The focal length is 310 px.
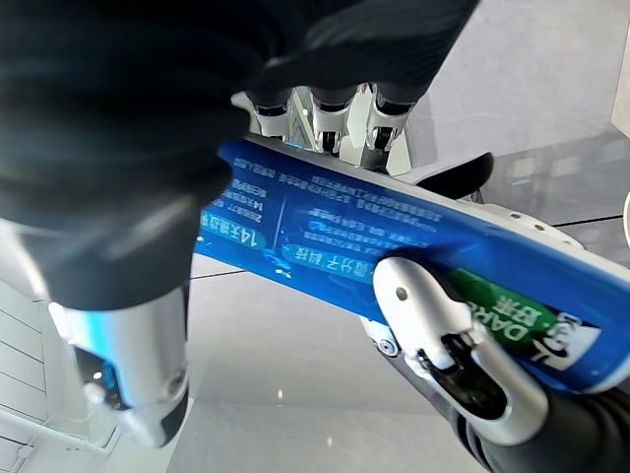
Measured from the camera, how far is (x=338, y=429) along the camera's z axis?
57.86 inches

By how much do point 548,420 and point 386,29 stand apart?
0.344ft

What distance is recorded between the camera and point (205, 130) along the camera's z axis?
0.056 metres

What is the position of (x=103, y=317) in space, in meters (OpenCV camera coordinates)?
(-0.040, 0.014, 0.063)

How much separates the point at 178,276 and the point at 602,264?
0.415 feet

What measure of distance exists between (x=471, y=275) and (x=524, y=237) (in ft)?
0.061

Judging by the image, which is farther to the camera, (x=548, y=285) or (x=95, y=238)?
(x=548, y=285)

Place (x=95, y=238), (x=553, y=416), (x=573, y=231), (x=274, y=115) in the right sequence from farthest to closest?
(x=573, y=231) > (x=274, y=115) > (x=553, y=416) > (x=95, y=238)

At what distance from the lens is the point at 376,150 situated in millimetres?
150

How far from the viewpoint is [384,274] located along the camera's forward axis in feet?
0.324

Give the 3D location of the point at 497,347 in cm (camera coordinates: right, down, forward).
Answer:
(5.2, 2.6, 8.3)

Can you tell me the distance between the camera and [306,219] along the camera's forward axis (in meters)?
0.105

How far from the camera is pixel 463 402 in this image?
83mm

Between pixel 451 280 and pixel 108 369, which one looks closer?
pixel 108 369

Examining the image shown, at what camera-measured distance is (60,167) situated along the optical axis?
0.164 ft

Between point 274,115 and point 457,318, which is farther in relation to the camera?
point 274,115

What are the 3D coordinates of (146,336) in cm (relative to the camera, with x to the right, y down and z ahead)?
(-3.4, 1.9, 6.8)

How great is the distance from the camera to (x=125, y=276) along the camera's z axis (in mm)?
62

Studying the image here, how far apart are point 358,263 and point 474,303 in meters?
0.041

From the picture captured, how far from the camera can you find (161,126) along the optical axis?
52 millimetres

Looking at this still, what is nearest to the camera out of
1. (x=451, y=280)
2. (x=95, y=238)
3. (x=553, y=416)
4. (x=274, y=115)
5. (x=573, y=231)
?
(x=95, y=238)

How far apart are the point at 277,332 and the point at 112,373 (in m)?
1.086

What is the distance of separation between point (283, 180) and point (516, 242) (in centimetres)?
7.5
